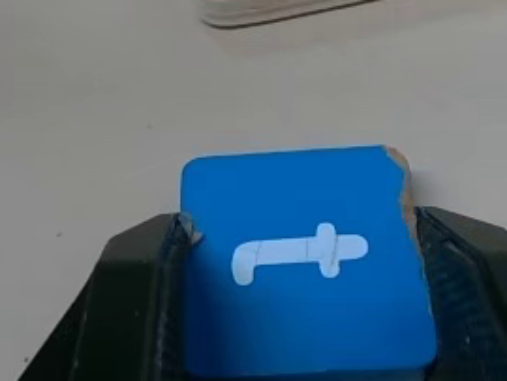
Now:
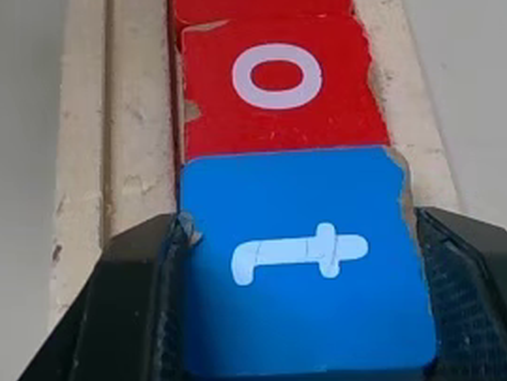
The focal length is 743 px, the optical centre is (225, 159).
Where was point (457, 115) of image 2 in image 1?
out of view
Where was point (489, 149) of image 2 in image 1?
out of view
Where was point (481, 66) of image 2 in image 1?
out of view
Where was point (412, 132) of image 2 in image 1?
out of view
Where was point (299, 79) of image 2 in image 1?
out of view
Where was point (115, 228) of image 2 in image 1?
out of view
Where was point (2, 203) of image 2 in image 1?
out of view
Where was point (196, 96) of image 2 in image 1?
out of view
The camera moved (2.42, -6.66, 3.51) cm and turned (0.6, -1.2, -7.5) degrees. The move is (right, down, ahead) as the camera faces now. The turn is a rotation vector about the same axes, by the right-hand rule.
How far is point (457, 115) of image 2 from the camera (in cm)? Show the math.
Match in image 1: out of view, so can't triangulate
Depth: about 12.5 cm
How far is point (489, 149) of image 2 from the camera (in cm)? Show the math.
Match in image 1: out of view, so can't triangulate
Depth: about 12.1 cm
